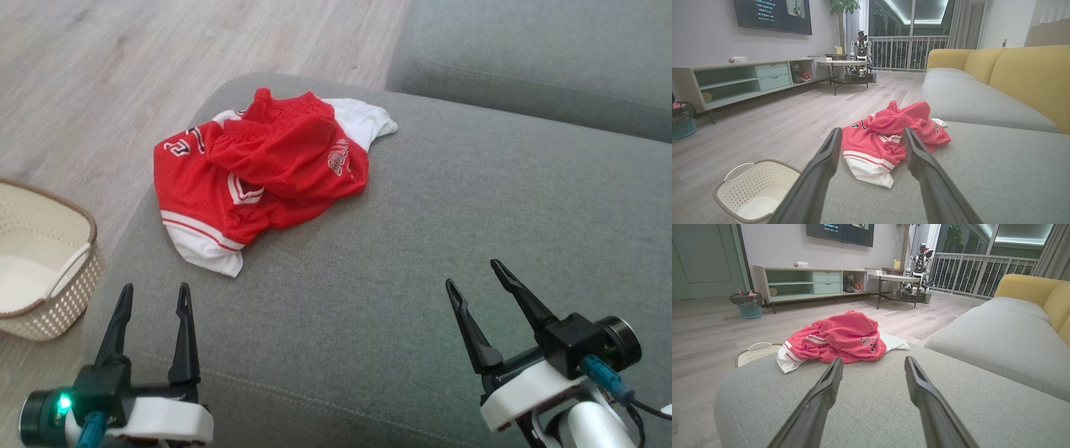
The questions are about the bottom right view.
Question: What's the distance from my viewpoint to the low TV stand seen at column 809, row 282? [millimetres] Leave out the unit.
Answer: 2014

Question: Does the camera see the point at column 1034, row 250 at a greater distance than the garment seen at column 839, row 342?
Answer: Yes

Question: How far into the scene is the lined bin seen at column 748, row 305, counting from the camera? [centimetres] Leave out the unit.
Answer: 153.3

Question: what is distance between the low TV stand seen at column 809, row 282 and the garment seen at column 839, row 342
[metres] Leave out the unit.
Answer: 2.017

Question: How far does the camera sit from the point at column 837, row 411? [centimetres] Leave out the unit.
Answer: 25.6

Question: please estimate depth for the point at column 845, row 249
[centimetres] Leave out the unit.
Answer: 246.9

